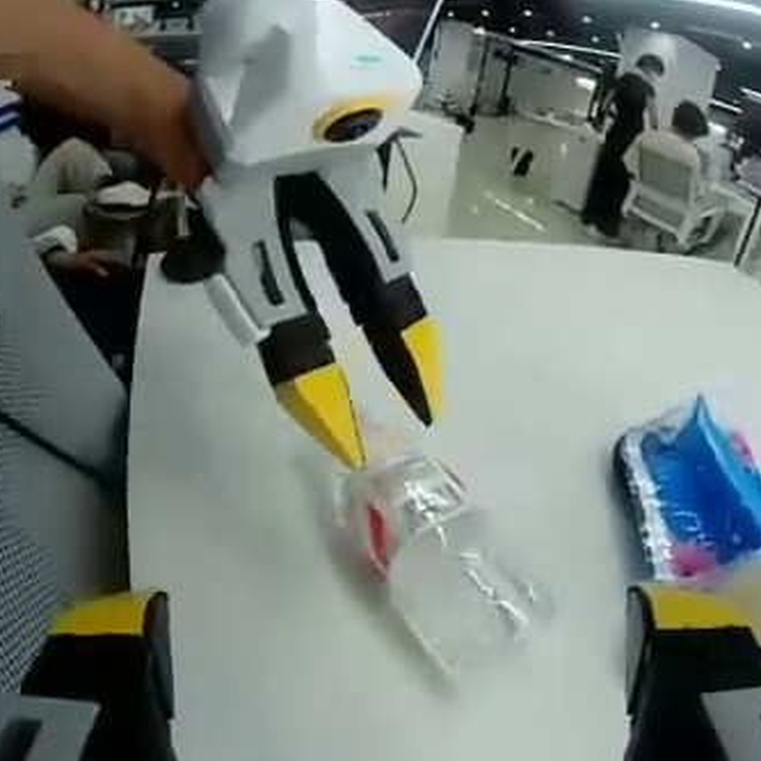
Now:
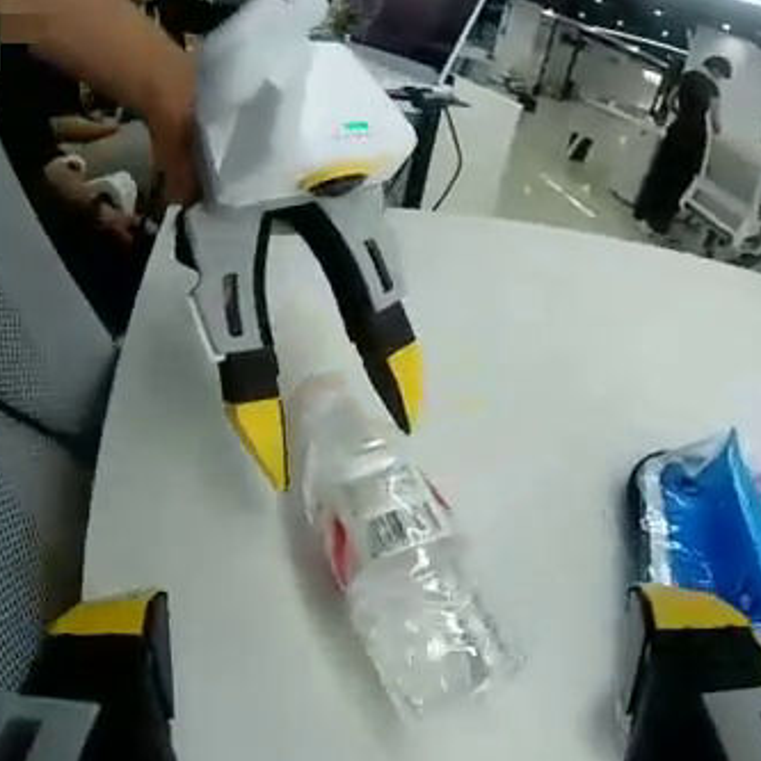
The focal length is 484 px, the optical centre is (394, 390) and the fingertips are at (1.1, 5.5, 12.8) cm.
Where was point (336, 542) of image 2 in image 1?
[373, 529]
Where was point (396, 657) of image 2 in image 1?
[437, 623]
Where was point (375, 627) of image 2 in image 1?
[415, 600]
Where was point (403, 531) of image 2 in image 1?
[426, 513]
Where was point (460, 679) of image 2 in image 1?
[496, 635]
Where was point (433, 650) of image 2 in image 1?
[470, 611]
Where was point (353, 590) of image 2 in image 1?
[392, 571]
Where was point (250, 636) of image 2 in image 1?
[301, 626]
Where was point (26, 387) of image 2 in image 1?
[47, 422]
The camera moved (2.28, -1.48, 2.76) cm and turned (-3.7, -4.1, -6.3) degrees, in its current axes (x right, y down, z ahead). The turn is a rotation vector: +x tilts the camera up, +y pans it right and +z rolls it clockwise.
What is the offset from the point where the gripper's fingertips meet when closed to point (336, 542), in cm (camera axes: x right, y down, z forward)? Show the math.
Same point in image 1: (373, 529)
Lens distortion: small
With the camera's turn undone = (373, 529) rotated by (3.7, 4.1, 6.3) degrees = (394, 494)
Parallax in x = 394 - 336 = 58 px
Pixels from centre = 394 - 394 = 0 px
Depth = (focal length * move right - pixels from centre * move ahead) / parallax = (484 * 2.28 - 0 * 2.76) / 58 = (1103.52 - 0) / 58 = 1103.52 / 58 = 19.0 cm
Right of the camera ≈ -2.4 cm
Down from the camera ≈ 6.3 cm
Offset = (right, down, depth) - fingertips = (-2.4, 6.3, 19.0) - (1.1, 5.5, 12.8) = (-3.5, 0.8, 6.2) cm
Would the fingertips close on that exact spot? no
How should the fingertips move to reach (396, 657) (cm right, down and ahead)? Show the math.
Same point in image 1: (437, 623)
Lens distortion: too large to triangulate
Depth ≈ 16.8 cm
Right of the camera ≈ 0.1 cm
Down from the camera ≈ 10.4 cm
Offset = (right, down, depth) - fingertips = (0.1, 10.4, 16.8) - (1.1, 5.5, 12.8) = (-1.0, 4.9, 4.0) cm
Would the fingertips close on that exact spot? no
